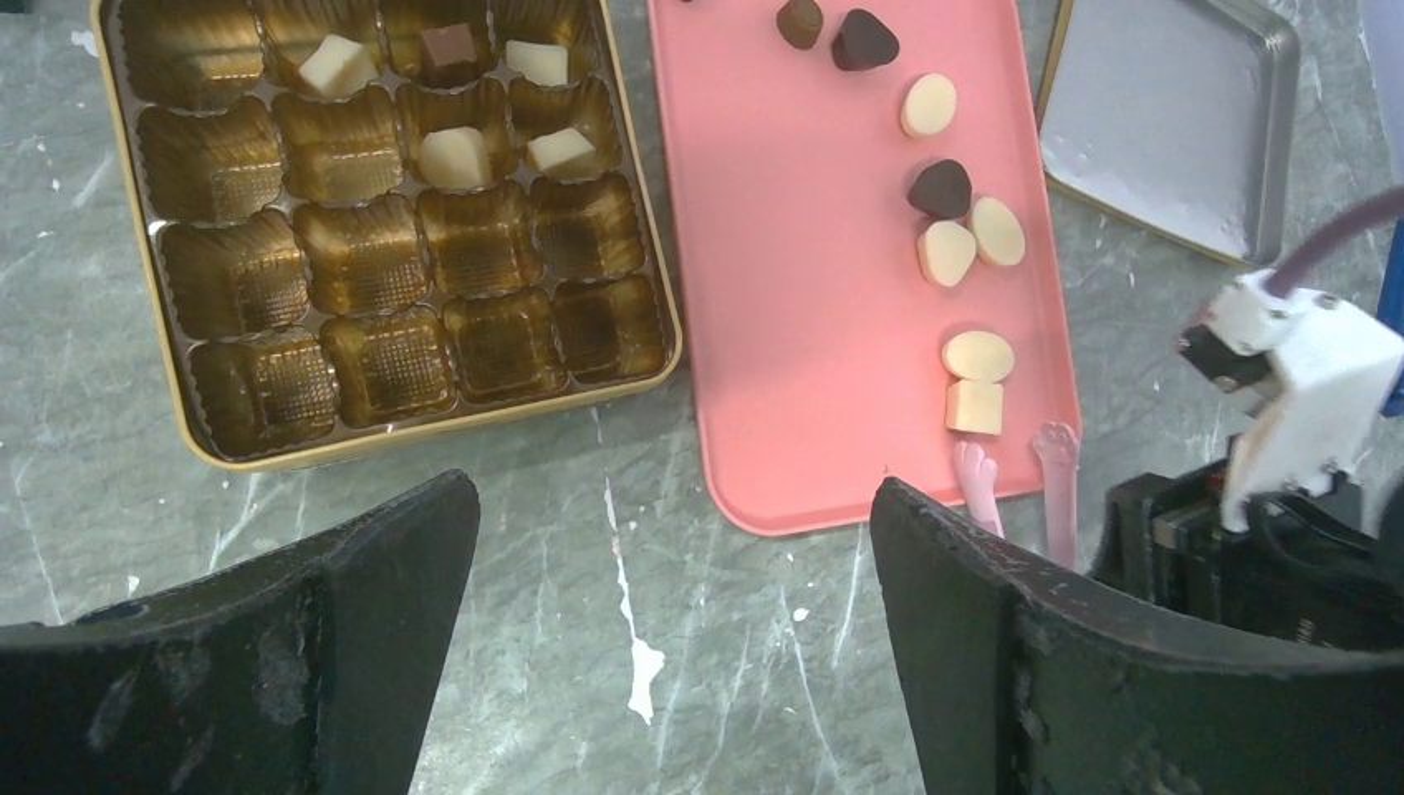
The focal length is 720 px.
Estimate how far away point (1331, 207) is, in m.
0.492
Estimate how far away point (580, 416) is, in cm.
33.4
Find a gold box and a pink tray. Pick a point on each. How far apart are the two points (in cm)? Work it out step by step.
Gold box: at (414, 423), depth ~ 26.2 cm
Pink tray: at (795, 332), depth ~ 36.7 cm
Gap in the image plane ~ 16.0 cm
Depth gap = 36.7 - 26.2 = 10.5 cm
Total distance = sqrt(gap in the image plane**2 + depth gap**2) = sqrt(16.0**2 + 10.5**2) = 19.1 cm
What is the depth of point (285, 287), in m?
0.297
